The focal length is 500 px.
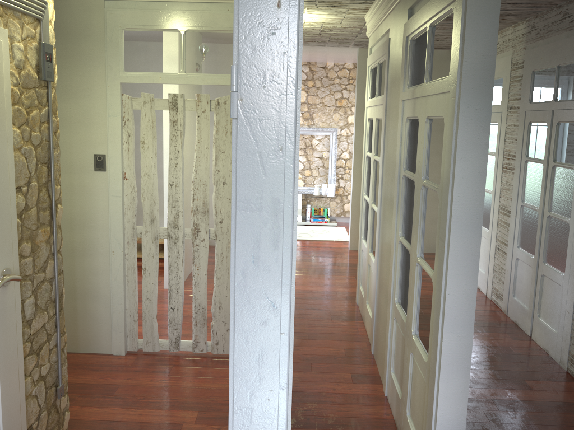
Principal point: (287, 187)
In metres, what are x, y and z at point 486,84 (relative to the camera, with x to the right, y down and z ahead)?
(0.85, -0.44, 2.10)

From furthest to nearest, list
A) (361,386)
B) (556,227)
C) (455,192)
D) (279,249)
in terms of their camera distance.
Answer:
(556,227) > (361,386) > (455,192) > (279,249)

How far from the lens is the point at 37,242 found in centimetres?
247

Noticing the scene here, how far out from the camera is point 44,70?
7.96ft

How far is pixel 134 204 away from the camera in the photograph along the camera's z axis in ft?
12.8

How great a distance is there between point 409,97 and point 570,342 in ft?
8.16

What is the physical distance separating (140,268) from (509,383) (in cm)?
441

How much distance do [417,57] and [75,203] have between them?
9.10ft

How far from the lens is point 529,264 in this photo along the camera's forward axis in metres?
4.65

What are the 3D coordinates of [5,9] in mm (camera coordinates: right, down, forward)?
(-1217, -770, 2145)

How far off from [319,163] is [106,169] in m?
5.92

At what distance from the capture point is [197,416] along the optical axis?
10.6 feet

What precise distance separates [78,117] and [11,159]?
1.73 metres

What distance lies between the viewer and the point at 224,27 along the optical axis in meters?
3.67

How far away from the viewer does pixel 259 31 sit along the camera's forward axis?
0.93m

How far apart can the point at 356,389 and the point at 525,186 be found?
8.62 ft

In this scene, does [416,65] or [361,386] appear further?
[361,386]

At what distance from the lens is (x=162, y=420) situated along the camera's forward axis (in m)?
3.19

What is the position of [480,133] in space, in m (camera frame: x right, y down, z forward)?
(0.83, -0.23, 2.13)

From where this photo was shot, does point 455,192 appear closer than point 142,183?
Yes

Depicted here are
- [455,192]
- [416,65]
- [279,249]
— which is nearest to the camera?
[279,249]

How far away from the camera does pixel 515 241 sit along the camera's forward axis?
4.96 metres

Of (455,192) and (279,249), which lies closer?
(279,249)
